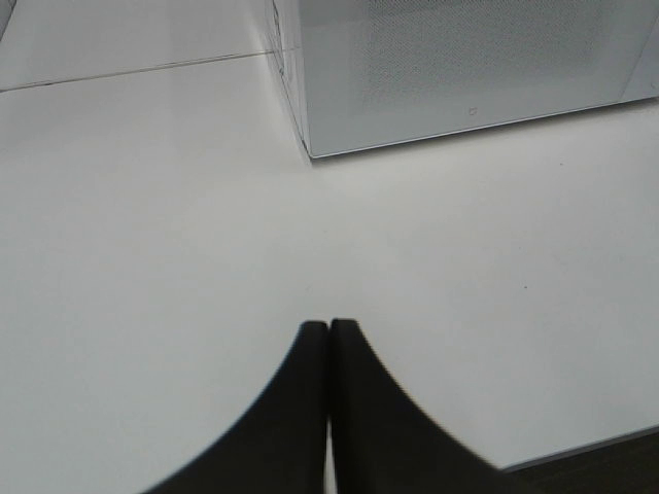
(1) From the camera, how far is pixel (514, 275)? Use a full sentence.
Solution: The distance between the lens and pixel (514, 275) is 42.9 cm.
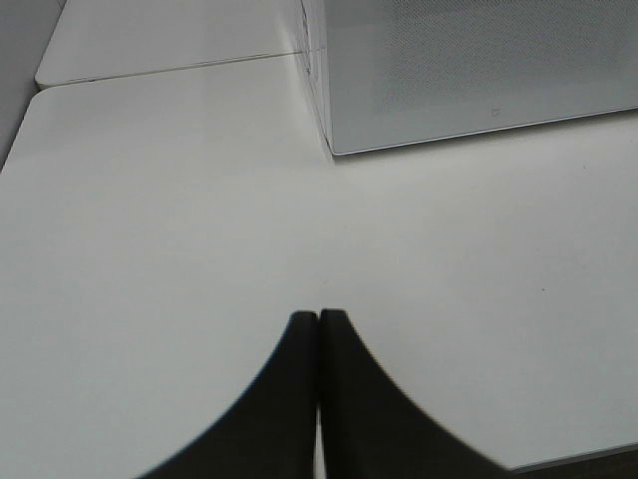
(2) From the camera, how far is pixel (25, 85)? Use a full sentence.
Solution: The distance between the lens and pixel (25, 85) is 66.2 cm.
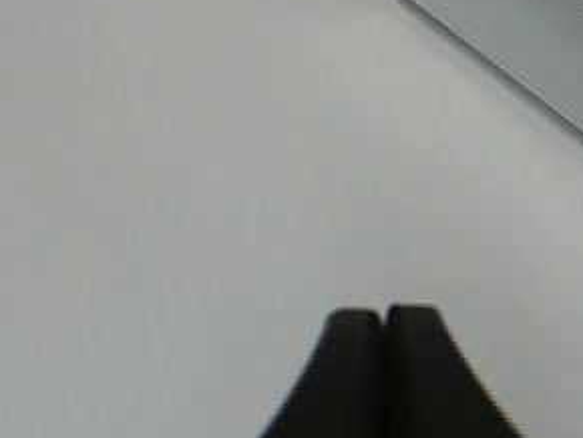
(3) From the camera, how far is pixel (573, 65)? Use a full sentence.
Solution: The distance between the lens and pixel (573, 65) is 42.5 cm.
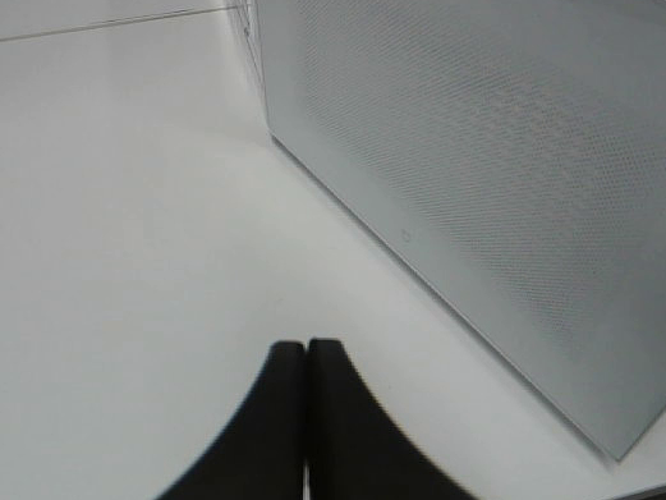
(4) From the camera, how far is pixel (335, 262)? Use a full sentence.
Solution: The distance between the lens and pixel (335, 262) is 43.7 cm.
